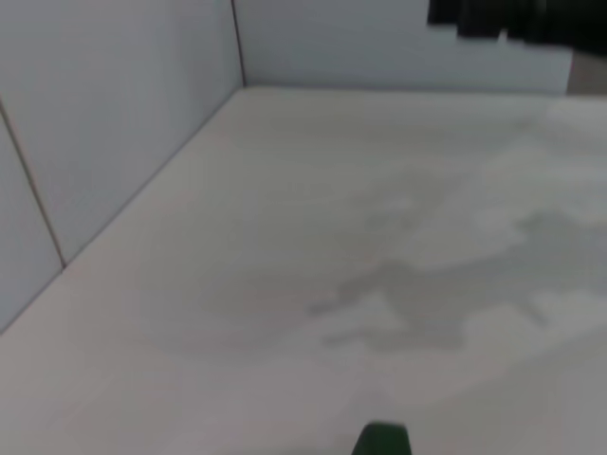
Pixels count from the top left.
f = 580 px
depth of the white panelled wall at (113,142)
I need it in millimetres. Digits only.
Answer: 511
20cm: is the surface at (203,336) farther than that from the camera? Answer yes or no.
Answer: Yes
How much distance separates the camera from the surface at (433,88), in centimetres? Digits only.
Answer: 70.2
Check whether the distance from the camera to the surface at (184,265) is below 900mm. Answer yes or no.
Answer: Yes
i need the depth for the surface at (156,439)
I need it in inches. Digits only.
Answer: 13.1
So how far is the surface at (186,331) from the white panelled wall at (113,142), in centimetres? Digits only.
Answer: 20.1
